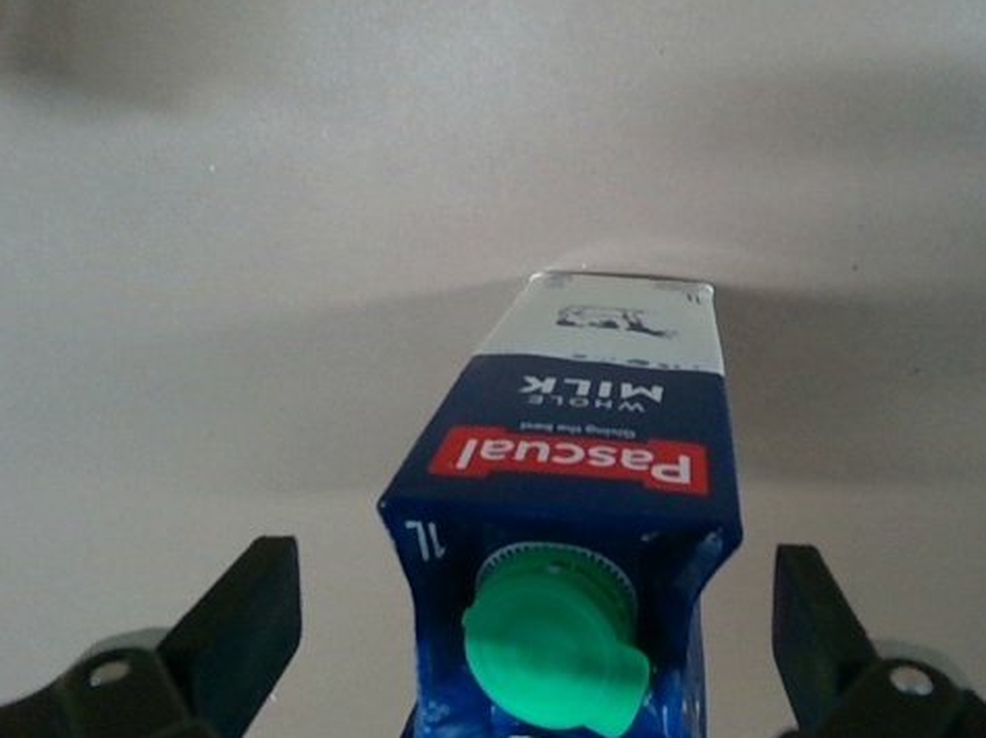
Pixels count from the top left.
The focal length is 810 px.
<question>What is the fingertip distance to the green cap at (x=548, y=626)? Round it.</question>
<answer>2 cm</answer>
